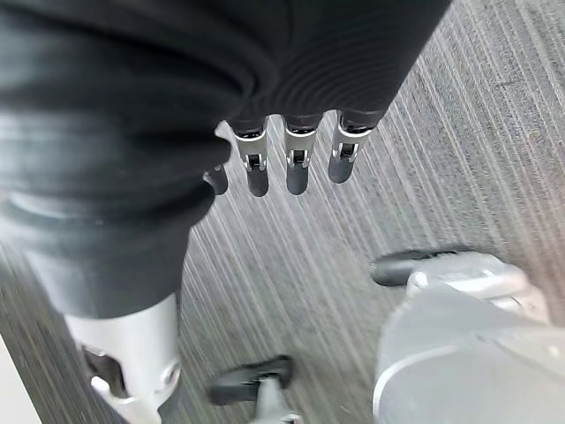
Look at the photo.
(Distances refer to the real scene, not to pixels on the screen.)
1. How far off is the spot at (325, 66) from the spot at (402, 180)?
571 mm
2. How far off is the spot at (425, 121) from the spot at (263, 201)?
365 mm
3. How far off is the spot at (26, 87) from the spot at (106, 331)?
46 mm
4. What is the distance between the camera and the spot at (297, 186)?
208 mm
